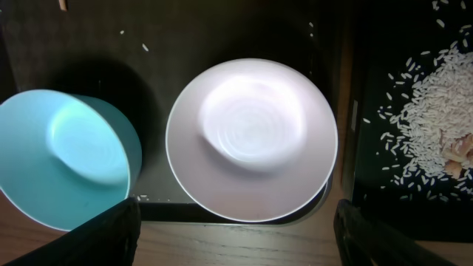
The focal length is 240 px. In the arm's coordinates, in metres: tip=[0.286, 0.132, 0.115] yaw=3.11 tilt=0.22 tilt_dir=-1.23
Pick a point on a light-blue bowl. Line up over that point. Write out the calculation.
Light-blue bowl: at (71, 147)
Spot straight below the gripper: (246, 140)
Gap right in the picture ≈ -0.170 m
Gap up in the picture ≈ -0.011 m
Picture right, in the arm's axes = (cos(yaw), sin(yaw)) = (cos(3.11), sin(3.11)) = (-1.000, 0.032)
Picture up, in the arm's axes = (-sin(yaw), cos(yaw)) = (-0.032, -1.000)
Move = gap right × picture right + gap up × picture up = -0.170 × (-1.000, 0.032) + (-0.011) × (-0.032, -1.000) = (0.170, 0.006) m
Target = tip + move = (0.286, 0.132) + (0.170, 0.006) = (0.456, 0.138) m
Distance to move = √(0.170² + 0.006²) = 0.170 m
Lined up to begin with (within 0.02 m)? 0.170 ≥ 0.02, so no
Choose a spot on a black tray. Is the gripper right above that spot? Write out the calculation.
Black tray: at (69, 52)
Spot straight below the gripper: (246, 140)
Gap right in the picture ≈ -0.155 m
Gap up in the picture ≈ 0.076 m
Picture right, in the arm's axes = (cos(yaw), sin(yaw)) = (cos(3.11), sin(3.11)) = (-1.000, 0.032)
Picture up, in the arm's axes = (-sin(yaw), cos(yaw)) = (-0.032, -1.000)
Move = gap right × picture right + gap up × picture up = -0.155 × (-1.000, 0.032) + 0.076 × (-0.032, -1.000) = (0.153, -0.081) m
Target = tip + move = (0.286, 0.132) + (0.153, -0.081) = (0.439, 0.051) m
Distance to move = √(0.153² + (-0.081)²) = 0.173 m
Lined up (within 0.02 m)? 0.173 ≥ 0.02, so no
